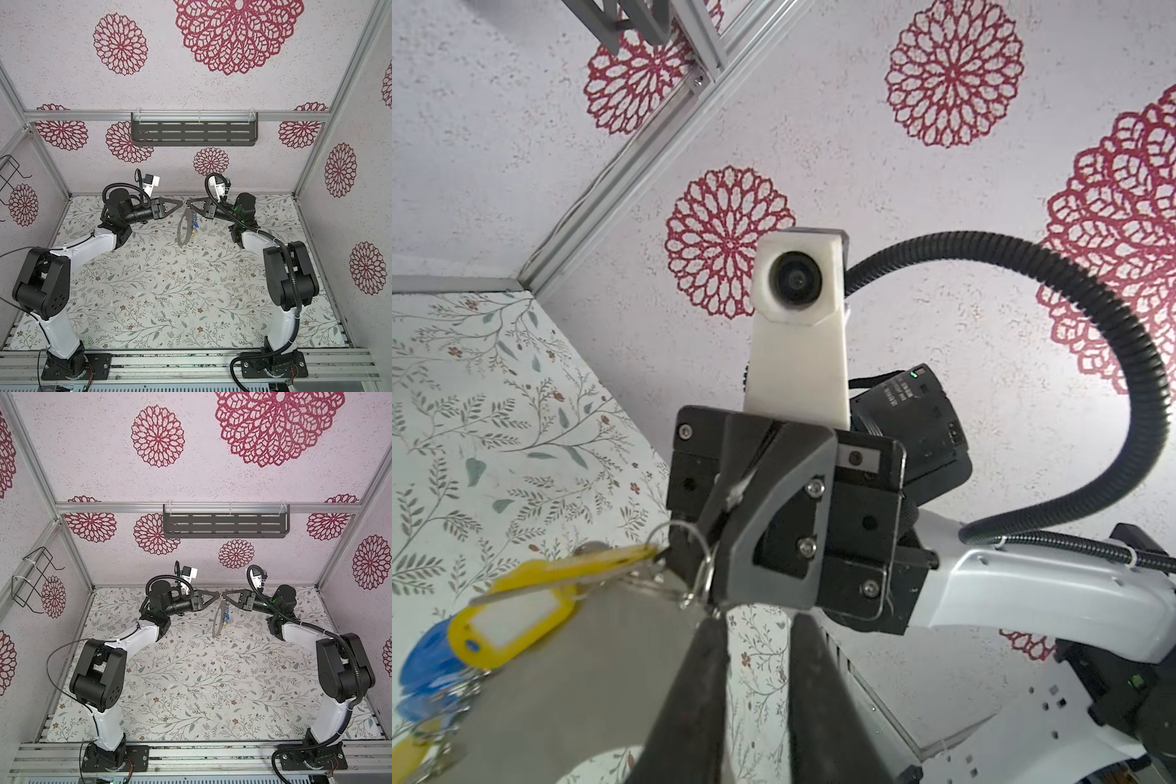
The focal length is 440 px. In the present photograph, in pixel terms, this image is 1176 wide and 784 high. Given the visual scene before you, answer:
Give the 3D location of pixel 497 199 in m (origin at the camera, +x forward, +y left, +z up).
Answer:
(0.520, 0.355, 0.224)

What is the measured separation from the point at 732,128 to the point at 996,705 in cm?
97.8

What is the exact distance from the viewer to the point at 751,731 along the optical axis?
0.50 m

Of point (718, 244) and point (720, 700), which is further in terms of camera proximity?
point (718, 244)

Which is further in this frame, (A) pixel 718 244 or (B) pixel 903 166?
(A) pixel 718 244

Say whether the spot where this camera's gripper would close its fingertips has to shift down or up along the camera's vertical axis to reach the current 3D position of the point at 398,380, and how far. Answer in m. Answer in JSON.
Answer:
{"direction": "up", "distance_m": 0.060}

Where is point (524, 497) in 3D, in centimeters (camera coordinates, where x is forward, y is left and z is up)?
(42.7, 26.2, -9.8)

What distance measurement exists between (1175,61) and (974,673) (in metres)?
0.86

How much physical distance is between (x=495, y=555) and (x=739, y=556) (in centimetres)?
35.8

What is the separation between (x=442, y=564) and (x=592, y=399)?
31.3 centimetres

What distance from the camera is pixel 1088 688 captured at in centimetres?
36.3

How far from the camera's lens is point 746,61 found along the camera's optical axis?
60.5 centimetres

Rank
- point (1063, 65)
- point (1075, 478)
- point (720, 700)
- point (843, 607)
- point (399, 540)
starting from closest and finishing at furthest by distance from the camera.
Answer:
point (720, 700) < point (843, 607) < point (399, 540) < point (1063, 65) < point (1075, 478)

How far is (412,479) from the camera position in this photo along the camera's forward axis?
34.5 cm

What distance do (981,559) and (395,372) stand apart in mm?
515

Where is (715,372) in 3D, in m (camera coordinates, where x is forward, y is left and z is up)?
(0.715, 0.117, 0.031)

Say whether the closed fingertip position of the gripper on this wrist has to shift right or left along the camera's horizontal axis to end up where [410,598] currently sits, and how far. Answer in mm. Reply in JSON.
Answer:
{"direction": "left", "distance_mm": 260}

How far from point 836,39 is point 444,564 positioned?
2.363ft

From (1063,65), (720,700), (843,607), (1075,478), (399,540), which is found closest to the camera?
(720,700)

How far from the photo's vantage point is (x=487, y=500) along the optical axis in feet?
1.28

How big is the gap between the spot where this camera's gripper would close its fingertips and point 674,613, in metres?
0.03

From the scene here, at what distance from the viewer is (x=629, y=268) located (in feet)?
2.27

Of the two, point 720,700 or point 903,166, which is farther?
point 903,166

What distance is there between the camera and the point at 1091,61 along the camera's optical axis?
1.889 feet

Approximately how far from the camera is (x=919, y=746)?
32.01 inches

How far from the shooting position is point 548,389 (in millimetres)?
552

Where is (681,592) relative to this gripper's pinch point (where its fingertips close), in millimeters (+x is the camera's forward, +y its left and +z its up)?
(18, 20, 1)
